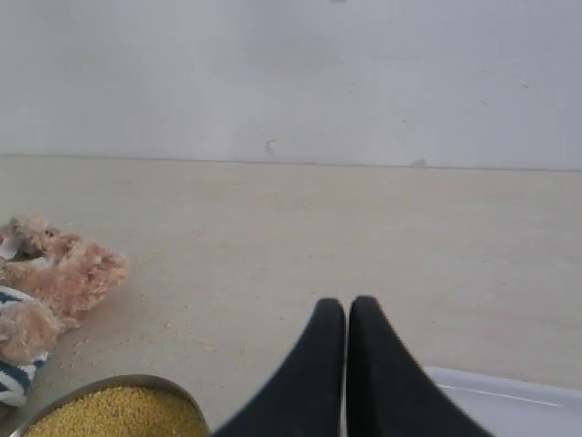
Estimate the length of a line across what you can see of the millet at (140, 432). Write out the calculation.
True span: about 12.6 cm
Endpoints: (28, 432), (206, 432)
Apparent span = 206 - 28 = 178 px
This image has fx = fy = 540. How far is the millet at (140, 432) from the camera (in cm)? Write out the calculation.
Distance = focal length * true span / apparent span = 540 * 12.6 / 178 = 38.2 cm
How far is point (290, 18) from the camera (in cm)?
66.2
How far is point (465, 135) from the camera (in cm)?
68.1
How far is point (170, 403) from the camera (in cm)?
37.5
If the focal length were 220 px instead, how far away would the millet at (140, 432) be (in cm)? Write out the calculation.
Distance = focal length * true span / apparent span = 220 * 12.6 / 178 = 15.6 cm
